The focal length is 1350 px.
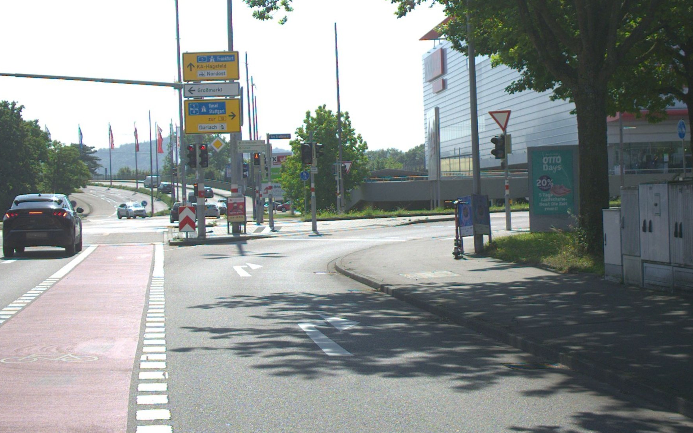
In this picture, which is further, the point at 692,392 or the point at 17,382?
the point at 17,382

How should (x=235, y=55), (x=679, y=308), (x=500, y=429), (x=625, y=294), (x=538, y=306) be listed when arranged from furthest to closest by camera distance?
1. (x=235, y=55)
2. (x=625, y=294)
3. (x=538, y=306)
4. (x=679, y=308)
5. (x=500, y=429)

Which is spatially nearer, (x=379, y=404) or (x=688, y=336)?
(x=379, y=404)

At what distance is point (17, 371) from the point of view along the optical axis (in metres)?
11.8

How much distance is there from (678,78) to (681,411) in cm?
2614

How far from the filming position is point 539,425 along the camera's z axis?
9044 millimetres

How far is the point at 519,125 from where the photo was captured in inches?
1691

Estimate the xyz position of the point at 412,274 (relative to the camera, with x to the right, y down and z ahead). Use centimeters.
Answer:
(120, 104, 2464)

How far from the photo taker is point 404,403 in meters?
9.94

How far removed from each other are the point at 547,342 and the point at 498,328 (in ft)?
5.45

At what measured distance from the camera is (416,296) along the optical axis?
20342 mm

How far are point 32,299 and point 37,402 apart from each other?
10.2 metres

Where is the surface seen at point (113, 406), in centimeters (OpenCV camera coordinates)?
(-170, 138, 987)

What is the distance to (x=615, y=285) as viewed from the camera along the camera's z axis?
1989 centimetres

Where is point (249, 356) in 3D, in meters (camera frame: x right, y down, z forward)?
(-0.93, 1.33, 12.91)

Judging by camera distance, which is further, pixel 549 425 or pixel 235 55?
pixel 235 55

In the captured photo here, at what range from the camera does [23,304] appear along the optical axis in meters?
19.2

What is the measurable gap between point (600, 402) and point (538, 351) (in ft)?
11.3

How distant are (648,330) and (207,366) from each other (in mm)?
4632

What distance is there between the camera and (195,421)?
9.25m

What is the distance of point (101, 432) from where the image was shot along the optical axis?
869cm

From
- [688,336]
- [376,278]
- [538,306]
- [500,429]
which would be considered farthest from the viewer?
[376,278]

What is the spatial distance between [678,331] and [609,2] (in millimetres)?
11995
